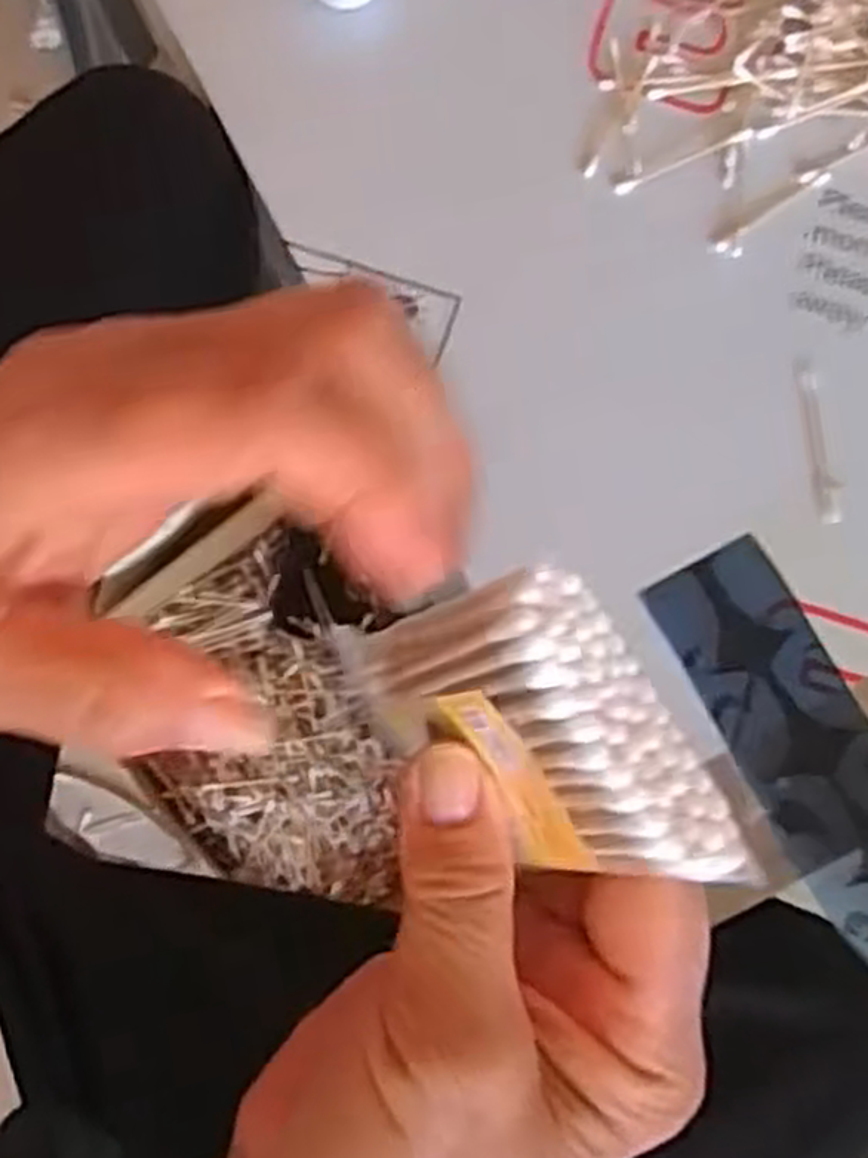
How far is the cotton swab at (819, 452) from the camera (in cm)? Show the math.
Edge pixels: (808, 362), (832, 524)
Actual span ~ 7.4 cm
Span in the image = sqrt((832 - 808)**2 + (524 - 362)**2) = 164 px
Focal length ~ 1130 px
Distance = focal length * actual span / span in the image = 1130 * 7.4 / 164 = 51.0 cm
